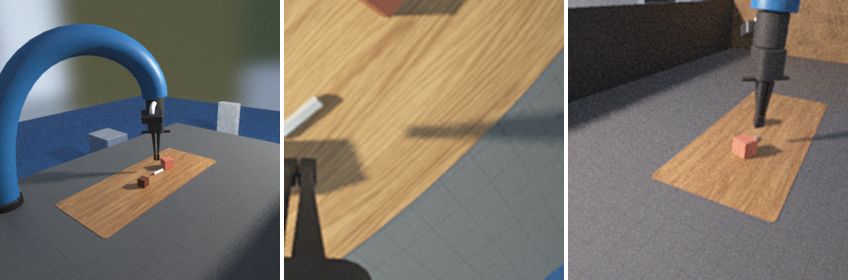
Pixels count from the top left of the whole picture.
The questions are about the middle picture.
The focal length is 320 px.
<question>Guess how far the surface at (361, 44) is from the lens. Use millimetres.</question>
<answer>188</answer>
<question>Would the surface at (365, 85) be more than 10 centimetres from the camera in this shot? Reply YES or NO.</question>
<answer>YES</answer>
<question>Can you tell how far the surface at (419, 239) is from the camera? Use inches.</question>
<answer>10.4</answer>
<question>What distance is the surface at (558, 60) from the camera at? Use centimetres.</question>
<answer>23.7</answer>
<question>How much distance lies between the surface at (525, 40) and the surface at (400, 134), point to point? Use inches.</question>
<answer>4.4</answer>
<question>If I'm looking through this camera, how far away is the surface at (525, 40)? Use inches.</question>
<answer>8.7</answer>
